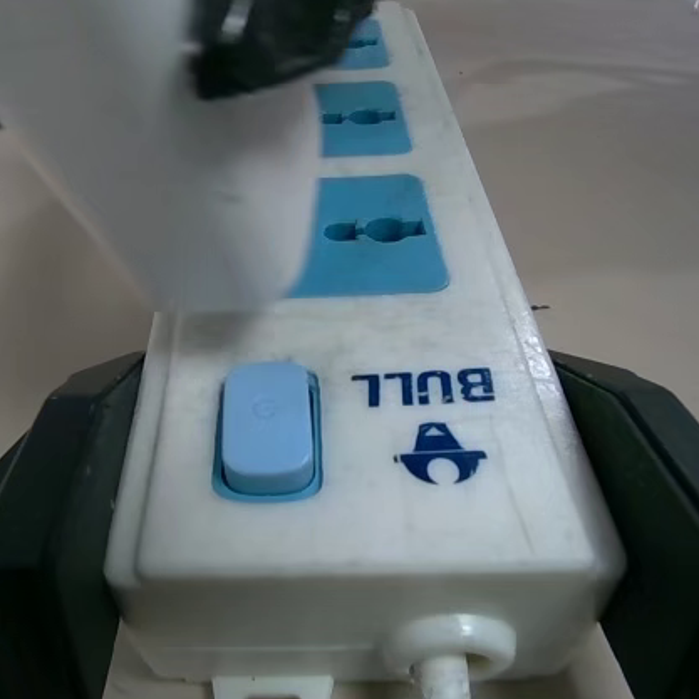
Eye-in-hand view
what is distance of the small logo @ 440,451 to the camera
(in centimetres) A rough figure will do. 8
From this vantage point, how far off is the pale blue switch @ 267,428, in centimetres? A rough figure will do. 8
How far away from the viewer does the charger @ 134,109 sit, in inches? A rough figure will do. 2
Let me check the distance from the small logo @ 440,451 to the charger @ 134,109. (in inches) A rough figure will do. 2
